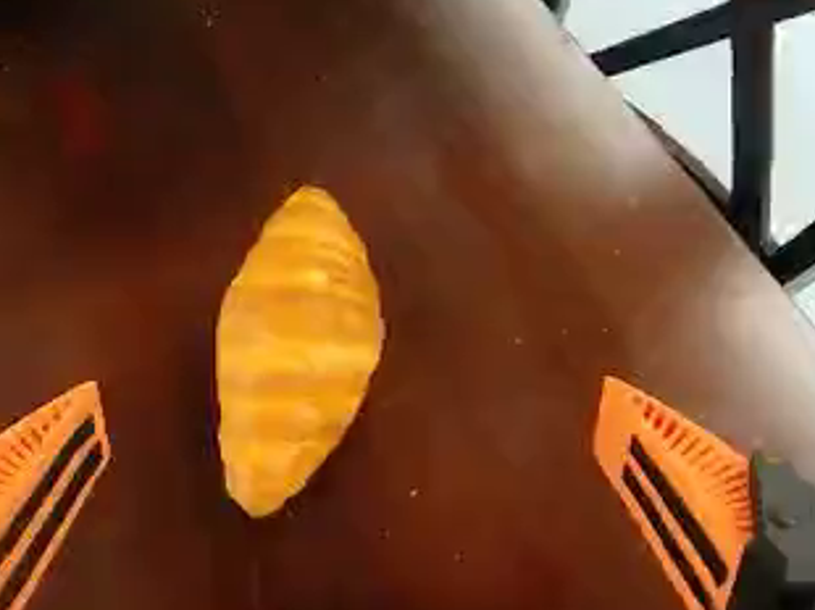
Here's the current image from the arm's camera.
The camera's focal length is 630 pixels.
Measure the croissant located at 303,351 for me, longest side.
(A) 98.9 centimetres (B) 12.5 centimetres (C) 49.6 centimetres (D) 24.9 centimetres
B
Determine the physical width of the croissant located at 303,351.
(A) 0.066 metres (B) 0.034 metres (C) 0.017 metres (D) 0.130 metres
A
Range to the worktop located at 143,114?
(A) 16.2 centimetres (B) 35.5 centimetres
B
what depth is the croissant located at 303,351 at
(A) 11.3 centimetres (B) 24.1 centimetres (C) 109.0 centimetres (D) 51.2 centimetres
B
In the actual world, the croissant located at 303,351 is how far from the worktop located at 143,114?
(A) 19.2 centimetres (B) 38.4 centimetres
A
